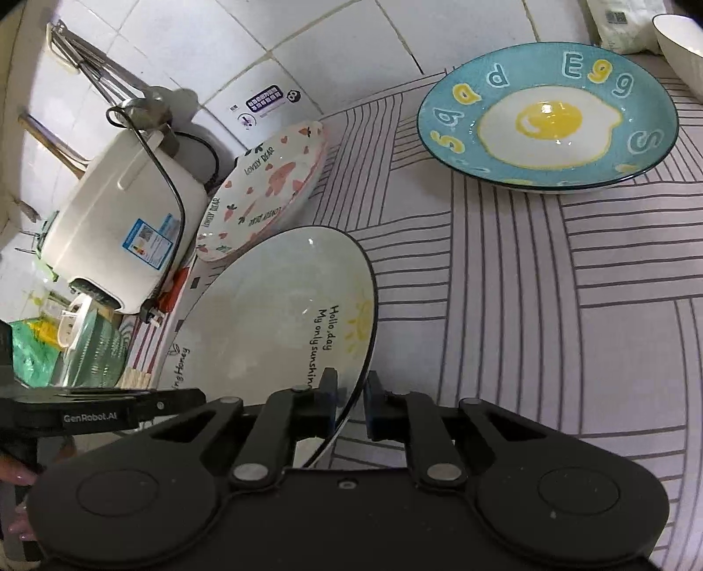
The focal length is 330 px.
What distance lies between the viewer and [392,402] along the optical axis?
0.324ft

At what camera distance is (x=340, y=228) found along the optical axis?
0.259 meters

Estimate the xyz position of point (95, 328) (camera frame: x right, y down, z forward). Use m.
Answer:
(-0.381, 0.037, 0.383)

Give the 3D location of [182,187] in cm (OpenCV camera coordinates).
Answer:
(-25.1, -17.6, 42.8)

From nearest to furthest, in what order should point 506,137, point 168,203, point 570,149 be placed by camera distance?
point 570,149
point 506,137
point 168,203

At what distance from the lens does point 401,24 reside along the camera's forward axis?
0.859 ft

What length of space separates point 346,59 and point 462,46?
0.141 meters

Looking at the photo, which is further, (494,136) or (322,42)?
(322,42)

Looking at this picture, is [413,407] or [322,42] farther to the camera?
[322,42]

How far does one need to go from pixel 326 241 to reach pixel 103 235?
329 millimetres

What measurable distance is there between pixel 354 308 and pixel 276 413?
10.5 cm

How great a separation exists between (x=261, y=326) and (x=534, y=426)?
0.185 m

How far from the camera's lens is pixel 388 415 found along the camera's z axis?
0.301 ft

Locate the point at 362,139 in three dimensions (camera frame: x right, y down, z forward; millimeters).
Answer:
(15, -171, 310)

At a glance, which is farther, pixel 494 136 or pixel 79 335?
pixel 79 335

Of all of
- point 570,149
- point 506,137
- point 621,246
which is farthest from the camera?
point 506,137

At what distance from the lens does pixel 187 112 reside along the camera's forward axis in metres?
0.412

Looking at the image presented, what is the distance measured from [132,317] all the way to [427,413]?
0.565 meters

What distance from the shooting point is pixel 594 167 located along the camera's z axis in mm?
144

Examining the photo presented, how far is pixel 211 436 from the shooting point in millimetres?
68

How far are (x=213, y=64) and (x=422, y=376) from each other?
462mm

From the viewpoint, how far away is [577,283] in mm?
137

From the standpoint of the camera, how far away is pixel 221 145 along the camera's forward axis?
477mm
